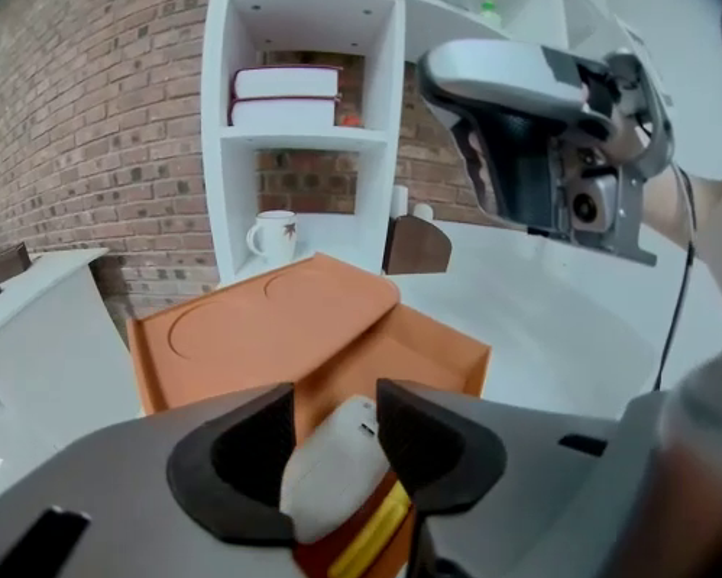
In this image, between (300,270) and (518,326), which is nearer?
(300,270)

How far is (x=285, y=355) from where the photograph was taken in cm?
15.3

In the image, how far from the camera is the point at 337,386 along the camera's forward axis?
195mm

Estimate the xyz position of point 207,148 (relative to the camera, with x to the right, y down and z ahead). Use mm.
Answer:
(-223, -209, 239)

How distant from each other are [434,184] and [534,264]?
0.441 m

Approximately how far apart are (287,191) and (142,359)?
1.878 feet

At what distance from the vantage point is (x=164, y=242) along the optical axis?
0.546 m

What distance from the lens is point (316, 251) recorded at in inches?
19.59

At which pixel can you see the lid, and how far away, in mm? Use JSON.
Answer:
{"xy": [258, 328], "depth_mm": 172}

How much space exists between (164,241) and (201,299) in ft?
2.051

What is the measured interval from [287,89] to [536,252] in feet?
3.056

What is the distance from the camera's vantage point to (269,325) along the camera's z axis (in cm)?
17.8

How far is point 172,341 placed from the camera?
138mm

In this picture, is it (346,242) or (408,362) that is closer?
(408,362)

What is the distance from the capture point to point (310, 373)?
5.77 inches

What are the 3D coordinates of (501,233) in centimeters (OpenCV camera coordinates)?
(49.9, -18.8, 70.2)

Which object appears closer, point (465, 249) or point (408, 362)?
point (408, 362)

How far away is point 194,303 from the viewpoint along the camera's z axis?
0.180 meters

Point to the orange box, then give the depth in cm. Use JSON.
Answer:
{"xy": [443, 352], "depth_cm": 22.7}
